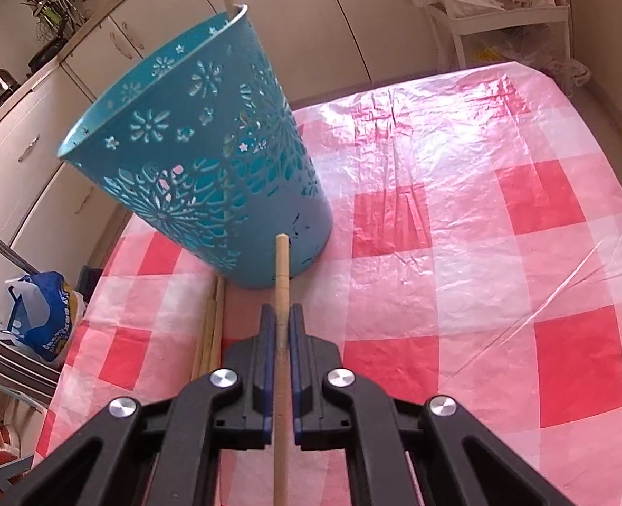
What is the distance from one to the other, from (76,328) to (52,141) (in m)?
0.857

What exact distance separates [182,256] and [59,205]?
111.4 cm

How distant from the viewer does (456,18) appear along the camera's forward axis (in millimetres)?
522

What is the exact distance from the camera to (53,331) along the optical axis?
21.37 inches

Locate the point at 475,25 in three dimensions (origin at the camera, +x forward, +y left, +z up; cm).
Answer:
(51.9, -38.1, 49.2)

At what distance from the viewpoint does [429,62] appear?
862mm

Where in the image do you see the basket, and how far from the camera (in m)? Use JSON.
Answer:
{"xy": [245, 120], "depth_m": 0.138}

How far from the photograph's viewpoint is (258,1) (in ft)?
2.494

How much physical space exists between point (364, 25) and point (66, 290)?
1114 mm

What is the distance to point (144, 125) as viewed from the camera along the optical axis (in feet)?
0.360

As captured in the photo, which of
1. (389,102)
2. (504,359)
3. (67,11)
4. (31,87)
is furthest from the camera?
(67,11)

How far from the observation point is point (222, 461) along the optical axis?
16.5 centimetres

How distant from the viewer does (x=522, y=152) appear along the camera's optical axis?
0.198 metres

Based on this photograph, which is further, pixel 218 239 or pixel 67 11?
pixel 67 11

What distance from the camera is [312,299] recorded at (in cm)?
21.1

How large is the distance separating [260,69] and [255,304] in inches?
6.07

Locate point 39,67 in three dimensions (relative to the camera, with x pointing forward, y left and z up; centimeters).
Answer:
(98.1, 133.1, 91.2)

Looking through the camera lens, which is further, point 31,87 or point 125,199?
point 31,87
